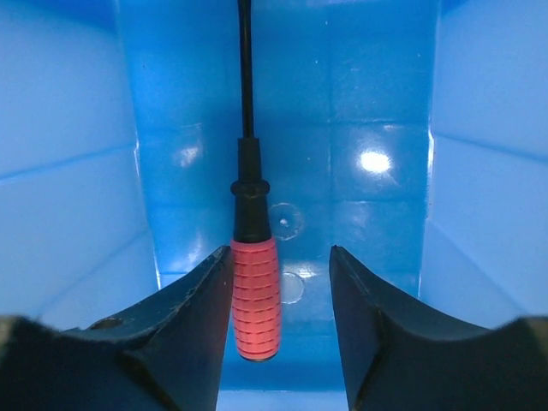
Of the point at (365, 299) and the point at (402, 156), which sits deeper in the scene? The point at (402, 156)
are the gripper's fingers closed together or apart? they're apart, with a gap between them.
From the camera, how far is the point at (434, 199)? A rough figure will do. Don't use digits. Fifteen centimetres
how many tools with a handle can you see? just one
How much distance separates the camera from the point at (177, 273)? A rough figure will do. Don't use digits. Eighteen centimetres
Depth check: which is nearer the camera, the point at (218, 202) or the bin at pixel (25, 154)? The bin at pixel (25, 154)
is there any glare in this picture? yes, there's a bright spot of light reflecting off the shiny blue surface.
